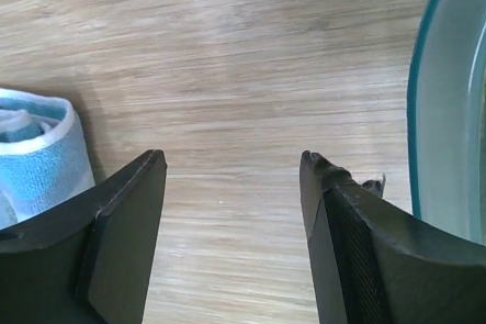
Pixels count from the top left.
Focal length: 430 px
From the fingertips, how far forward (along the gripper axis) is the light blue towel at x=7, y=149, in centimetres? 4.2
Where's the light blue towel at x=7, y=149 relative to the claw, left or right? left
